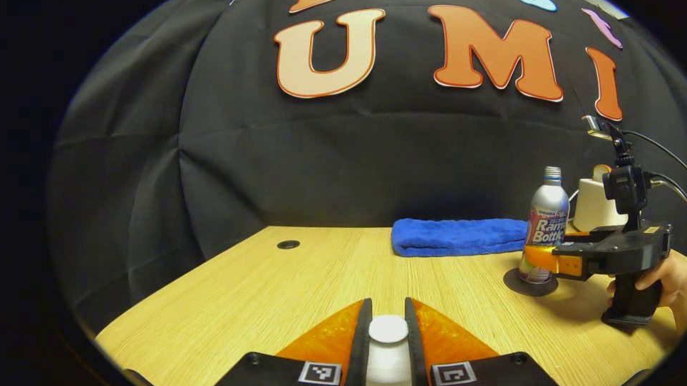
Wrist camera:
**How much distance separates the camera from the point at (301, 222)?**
Somewhere near 665mm.

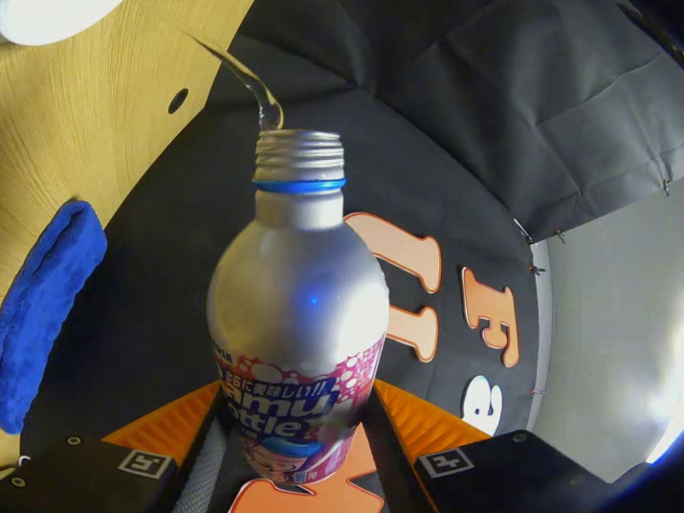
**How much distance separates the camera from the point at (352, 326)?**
Somewhere near 88mm.

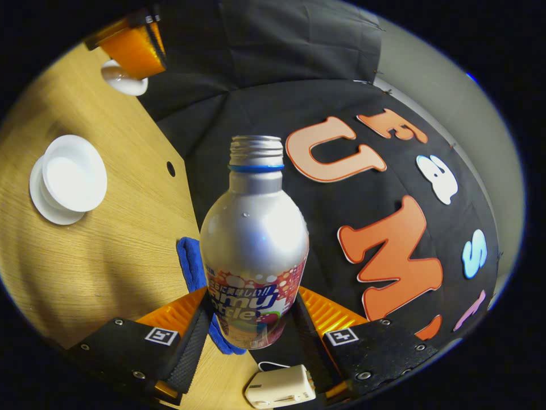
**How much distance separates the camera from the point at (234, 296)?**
Somewhere near 89mm.

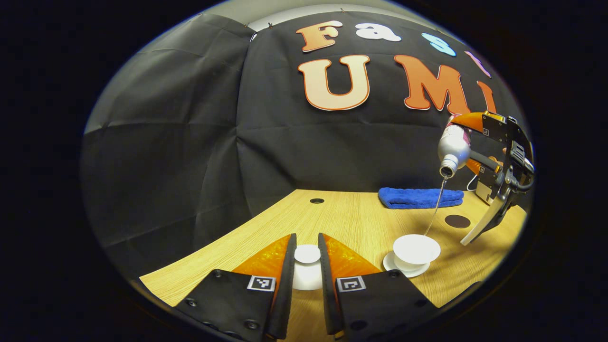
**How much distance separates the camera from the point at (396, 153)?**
Somewhere near 543mm.

